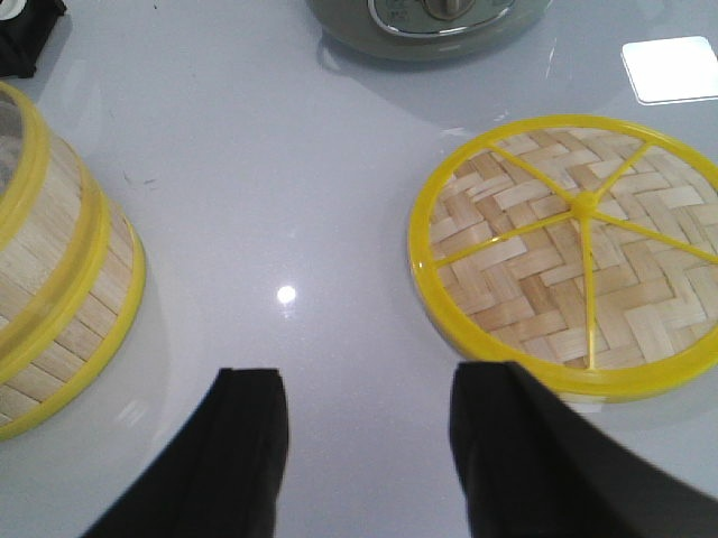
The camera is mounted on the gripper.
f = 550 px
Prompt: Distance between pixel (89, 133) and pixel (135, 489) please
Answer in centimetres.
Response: 51.9 cm

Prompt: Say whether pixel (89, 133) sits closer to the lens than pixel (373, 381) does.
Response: No

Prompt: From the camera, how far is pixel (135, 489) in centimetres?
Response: 7.4 cm

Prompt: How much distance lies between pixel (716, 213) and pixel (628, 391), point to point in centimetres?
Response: 13.6 cm

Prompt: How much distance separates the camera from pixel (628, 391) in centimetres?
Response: 31.1 cm

